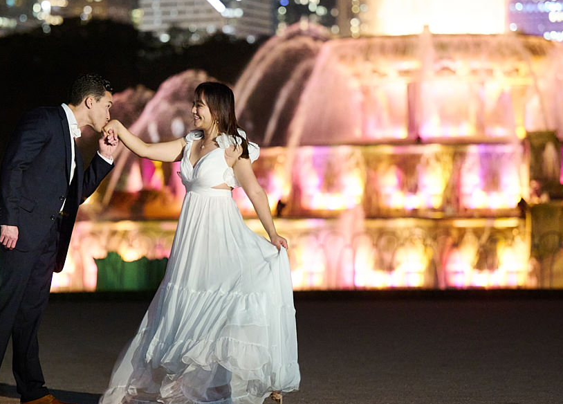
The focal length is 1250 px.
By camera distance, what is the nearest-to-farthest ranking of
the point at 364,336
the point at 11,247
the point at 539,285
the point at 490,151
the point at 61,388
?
the point at 11,247 < the point at 61,388 < the point at 364,336 < the point at 539,285 < the point at 490,151

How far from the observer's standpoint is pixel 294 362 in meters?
7.30

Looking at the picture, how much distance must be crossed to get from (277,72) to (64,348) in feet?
194

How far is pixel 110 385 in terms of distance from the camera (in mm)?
7183

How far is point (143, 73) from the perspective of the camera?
60348 mm

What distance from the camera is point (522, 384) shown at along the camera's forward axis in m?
8.06

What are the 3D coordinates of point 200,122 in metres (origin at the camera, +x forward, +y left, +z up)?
(7.53, 0.49, 0.48)

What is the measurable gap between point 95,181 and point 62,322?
5.11 m

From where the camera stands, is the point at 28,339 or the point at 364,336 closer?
the point at 28,339

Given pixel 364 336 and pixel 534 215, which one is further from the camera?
pixel 534 215

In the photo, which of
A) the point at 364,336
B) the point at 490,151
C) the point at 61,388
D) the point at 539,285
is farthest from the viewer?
the point at 490,151

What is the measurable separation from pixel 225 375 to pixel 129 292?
7.53 meters

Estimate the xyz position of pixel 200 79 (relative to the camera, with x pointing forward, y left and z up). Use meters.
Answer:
(54.54, 3.51, 5.32)

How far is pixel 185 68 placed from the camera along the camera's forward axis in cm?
6108

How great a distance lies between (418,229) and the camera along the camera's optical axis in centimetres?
1719

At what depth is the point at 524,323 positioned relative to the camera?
11.7 m

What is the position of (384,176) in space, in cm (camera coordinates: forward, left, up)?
(1972, -162, 40)

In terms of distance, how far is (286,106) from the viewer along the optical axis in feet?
209

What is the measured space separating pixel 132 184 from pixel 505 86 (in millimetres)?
7454

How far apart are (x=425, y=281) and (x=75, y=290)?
191 inches

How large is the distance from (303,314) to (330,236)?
14.7 feet

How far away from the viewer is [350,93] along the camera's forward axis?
79.1 ft
